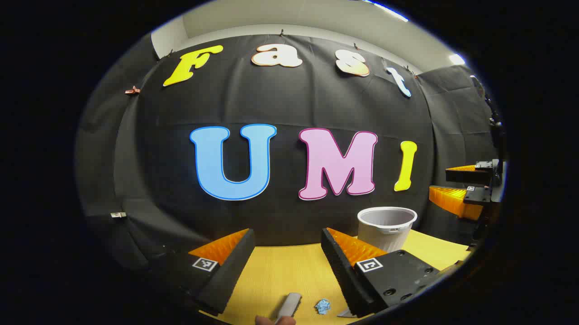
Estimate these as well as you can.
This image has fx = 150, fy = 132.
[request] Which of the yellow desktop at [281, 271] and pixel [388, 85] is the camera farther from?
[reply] Pixel [388, 85]
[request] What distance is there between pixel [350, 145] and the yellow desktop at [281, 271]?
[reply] 25.2 in
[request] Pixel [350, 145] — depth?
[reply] 21.6 in
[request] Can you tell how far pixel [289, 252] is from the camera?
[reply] 22.0 in
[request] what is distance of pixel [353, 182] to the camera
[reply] 22.0 in
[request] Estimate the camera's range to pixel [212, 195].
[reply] 19.3 in
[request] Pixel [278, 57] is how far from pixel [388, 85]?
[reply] 25.3 in
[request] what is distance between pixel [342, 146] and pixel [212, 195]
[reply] 21.8 in
